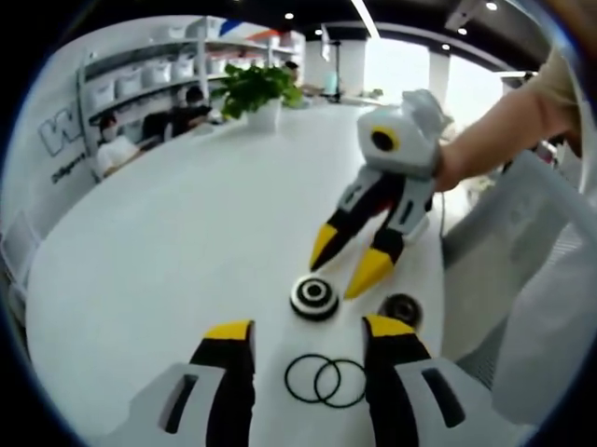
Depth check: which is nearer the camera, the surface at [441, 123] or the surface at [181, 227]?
surface at [441, 123]
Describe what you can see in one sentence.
I see a white table with two thin overlapping black rings and two small round parts on it, a person's hand holding a yellow-tipped gripper over one of the parts, and a green potted plant, shelves and seated people in the background.
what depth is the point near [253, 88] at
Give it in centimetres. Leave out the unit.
56.5
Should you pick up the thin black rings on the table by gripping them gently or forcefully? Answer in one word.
Gently
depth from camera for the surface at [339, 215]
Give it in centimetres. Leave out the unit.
19.4
